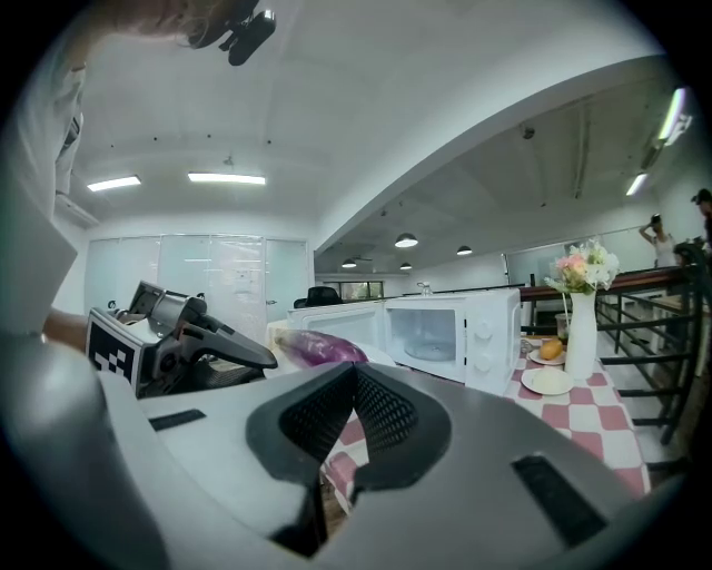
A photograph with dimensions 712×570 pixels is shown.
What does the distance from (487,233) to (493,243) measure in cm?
33.9

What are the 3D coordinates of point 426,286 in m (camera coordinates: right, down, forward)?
(0.383, 0.025, 0.894)

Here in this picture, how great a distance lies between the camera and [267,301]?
3.164 metres

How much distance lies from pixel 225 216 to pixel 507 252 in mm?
7103

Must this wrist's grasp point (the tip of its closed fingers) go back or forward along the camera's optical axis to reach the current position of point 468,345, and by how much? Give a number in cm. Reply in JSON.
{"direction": "forward", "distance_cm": 24.1}

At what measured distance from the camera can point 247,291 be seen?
297.8 cm

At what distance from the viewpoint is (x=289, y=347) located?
0.169 metres

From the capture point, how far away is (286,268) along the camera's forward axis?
133.97 inches

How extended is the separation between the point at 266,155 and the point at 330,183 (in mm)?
1316

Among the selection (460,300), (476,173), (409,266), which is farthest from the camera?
(409,266)

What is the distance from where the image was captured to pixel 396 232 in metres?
4.811

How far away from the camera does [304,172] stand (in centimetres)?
289.3

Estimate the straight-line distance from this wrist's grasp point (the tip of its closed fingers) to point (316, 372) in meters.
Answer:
0.025

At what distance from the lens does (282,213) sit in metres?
3.343

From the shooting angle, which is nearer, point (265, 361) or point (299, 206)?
point (265, 361)

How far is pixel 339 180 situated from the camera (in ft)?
8.439

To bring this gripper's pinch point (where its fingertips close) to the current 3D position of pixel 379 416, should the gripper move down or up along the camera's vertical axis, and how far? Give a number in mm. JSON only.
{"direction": "down", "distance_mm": 19}

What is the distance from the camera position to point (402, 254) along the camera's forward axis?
19.784 ft

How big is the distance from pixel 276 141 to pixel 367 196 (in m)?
2.054

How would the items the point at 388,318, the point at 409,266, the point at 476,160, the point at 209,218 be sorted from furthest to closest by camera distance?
the point at 409,266, the point at 209,218, the point at 476,160, the point at 388,318

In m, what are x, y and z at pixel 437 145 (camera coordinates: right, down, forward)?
(0.654, -1.118, 1.074)

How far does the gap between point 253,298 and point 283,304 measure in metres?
0.615

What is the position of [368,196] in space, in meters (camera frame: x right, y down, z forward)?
(0.138, -1.054, 1.939)

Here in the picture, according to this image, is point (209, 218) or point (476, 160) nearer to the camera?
point (476, 160)

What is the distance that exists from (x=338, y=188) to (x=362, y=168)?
718 millimetres

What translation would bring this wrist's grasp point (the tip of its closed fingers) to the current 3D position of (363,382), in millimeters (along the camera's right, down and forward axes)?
(10, 6, -15)
